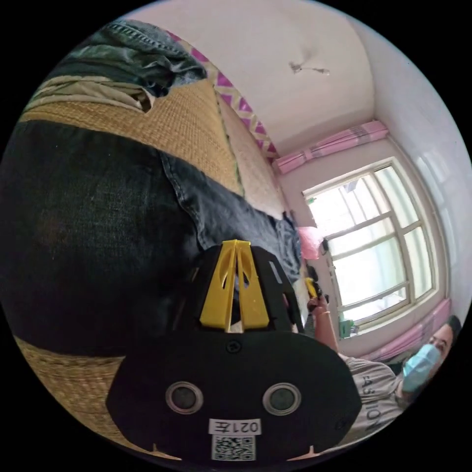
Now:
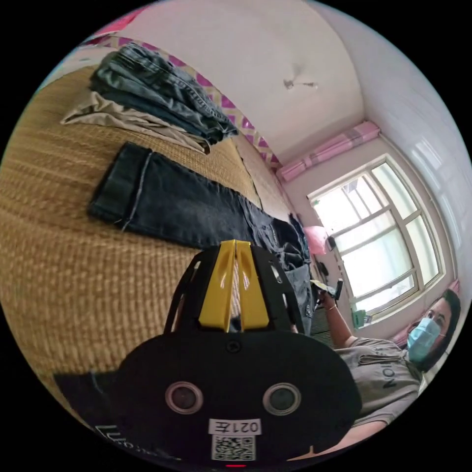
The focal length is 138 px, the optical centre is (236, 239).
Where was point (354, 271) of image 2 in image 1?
[344, 278]
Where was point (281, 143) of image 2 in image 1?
[281, 131]
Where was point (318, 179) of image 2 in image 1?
[317, 175]
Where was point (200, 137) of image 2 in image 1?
[135, 85]
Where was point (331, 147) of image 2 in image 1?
[335, 143]
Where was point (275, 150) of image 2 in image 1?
[273, 138]
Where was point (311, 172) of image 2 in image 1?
[311, 167]
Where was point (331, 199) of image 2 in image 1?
[328, 199]
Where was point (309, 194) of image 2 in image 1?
[305, 191]
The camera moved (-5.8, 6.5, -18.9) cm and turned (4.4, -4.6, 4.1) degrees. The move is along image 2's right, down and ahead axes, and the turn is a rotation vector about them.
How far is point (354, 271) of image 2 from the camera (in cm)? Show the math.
Same point in image 1: (344, 278)
Lens distortion: too large to triangulate
Depth ≈ 147.5 cm
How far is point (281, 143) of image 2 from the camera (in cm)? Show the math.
Same point in image 1: (281, 131)
Lens distortion: too large to triangulate
Depth ≈ 181.6 cm
